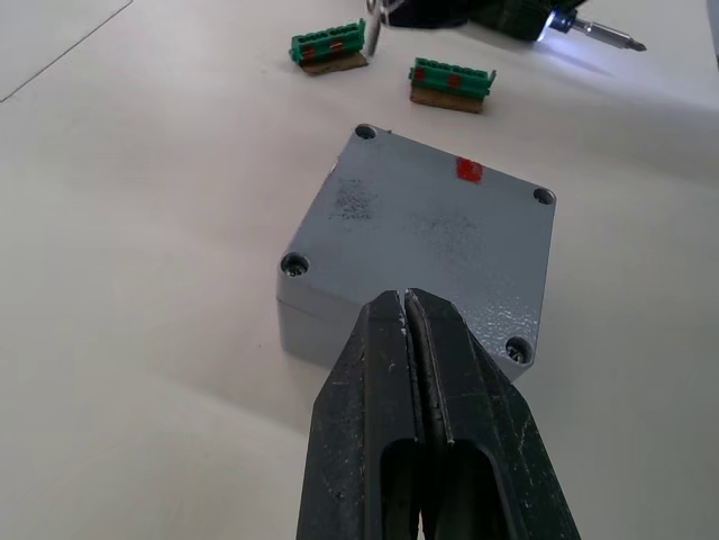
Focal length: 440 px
[request] What's the depth of the lid seen at x=437, y=230 in this frame, in inches?
[reply] Approximately 5.2in.
[request] Pixel x=406, y=369 is it farther from camera than pixel x=357, y=273? Return a boolean.
[reply] False
[request] Please tell me the depth of pixel x=364, y=345 as seen from the camera. Answer in inches.
[reply] Approximately 2.9in.
[request] Let me know whether pixel x=498, y=380 is farther from the camera than 2in. Return a boolean.
[reply] True
[request] From where this photo was taken, how far away is pixel x=376, y=252, in inches?
[reply] Approximately 4.9in.
[request] I'd like the distance from the camera to pixel x=528, y=363. Answer in inches.
[reply] Approximately 4.4in.
